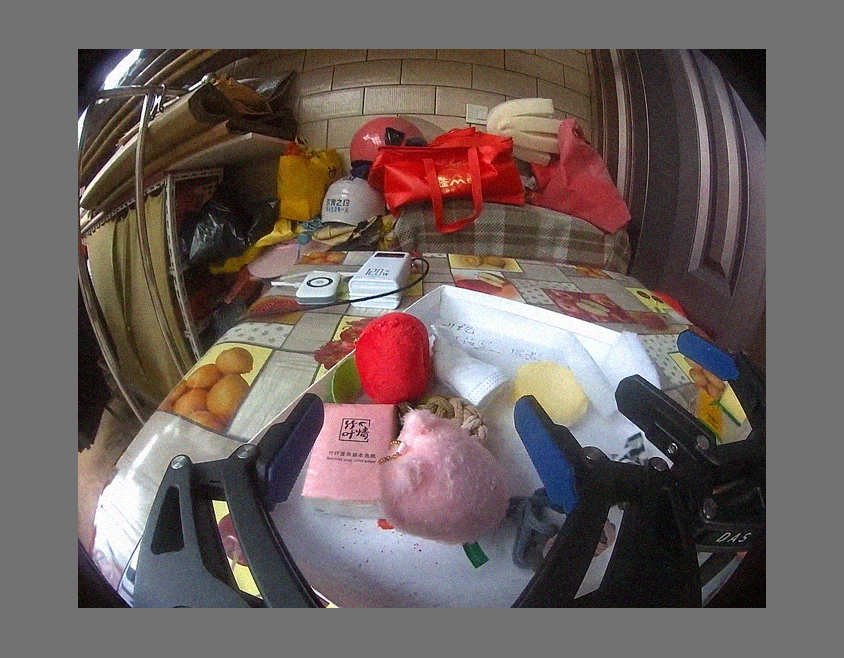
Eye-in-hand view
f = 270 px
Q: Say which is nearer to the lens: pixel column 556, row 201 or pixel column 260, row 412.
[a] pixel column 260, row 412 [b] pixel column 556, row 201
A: [a] pixel column 260, row 412
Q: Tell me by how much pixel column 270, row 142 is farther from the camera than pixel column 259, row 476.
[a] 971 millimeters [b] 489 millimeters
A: [b] 489 millimeters
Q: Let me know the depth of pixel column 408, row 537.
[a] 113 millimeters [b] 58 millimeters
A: [a] 113 millimeters
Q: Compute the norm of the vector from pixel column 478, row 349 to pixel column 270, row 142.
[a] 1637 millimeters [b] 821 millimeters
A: [b] 821 millimeters
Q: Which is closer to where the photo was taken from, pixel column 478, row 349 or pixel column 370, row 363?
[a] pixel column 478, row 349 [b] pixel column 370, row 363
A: [b] pixel column 370, row 363
